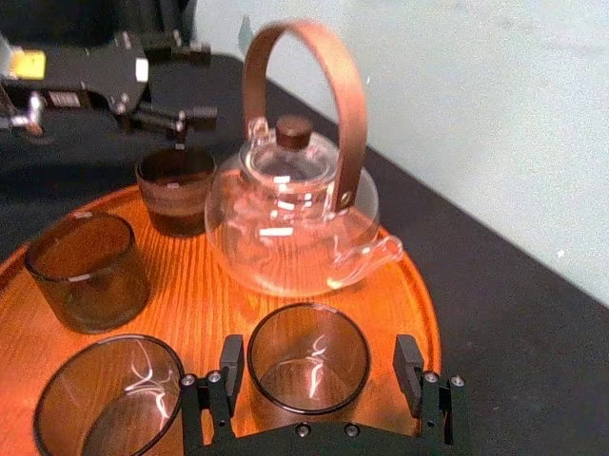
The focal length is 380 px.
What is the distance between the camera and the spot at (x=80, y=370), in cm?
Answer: ~18.8cm
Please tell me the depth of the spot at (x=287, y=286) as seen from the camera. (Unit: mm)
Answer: ~279mm
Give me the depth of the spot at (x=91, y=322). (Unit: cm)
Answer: ~25.6cm
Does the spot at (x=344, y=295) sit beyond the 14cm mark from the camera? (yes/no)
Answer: Yes
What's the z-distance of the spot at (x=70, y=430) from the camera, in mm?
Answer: ~191mm
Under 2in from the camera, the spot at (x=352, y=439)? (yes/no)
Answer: No
